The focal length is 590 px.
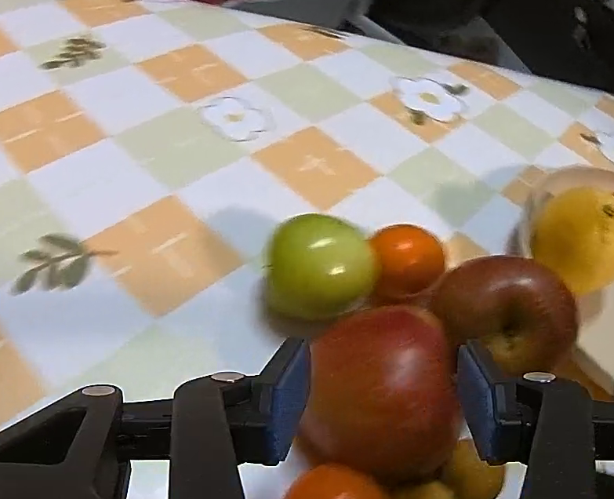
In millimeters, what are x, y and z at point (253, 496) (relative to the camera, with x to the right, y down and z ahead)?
(-21, 90, 202)

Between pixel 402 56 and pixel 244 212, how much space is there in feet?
0.770

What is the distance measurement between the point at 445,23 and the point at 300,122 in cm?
113.1

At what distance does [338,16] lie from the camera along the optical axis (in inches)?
51.22

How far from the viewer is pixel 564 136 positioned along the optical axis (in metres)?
0.432

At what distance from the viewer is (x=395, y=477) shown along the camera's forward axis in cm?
19.1

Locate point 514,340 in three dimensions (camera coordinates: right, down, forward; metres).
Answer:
(0.082, 0.037, 0.223)

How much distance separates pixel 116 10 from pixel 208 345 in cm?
28.4

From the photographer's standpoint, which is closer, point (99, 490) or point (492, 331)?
point (99, 490)

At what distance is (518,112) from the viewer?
1.442 feet

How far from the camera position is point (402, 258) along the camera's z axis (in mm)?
262

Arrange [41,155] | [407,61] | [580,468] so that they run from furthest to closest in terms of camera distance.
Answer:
[407,61], [41,155], [580,468]

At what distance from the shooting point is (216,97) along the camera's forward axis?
1.161 feet

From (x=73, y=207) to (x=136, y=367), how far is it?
91 millimetres

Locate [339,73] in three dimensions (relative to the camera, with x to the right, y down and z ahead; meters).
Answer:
(0.022, -0.126, 0.409)

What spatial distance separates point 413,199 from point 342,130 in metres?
0.067

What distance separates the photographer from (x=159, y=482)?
0.198 m

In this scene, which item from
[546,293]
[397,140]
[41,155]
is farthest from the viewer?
[397,140]

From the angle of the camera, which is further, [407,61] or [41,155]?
[407,61]

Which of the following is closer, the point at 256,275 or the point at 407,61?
the point at 256,275

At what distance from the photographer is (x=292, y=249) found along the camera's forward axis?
0.774 ft

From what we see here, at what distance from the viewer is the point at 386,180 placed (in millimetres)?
341

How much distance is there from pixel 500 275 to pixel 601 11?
925 millimetres
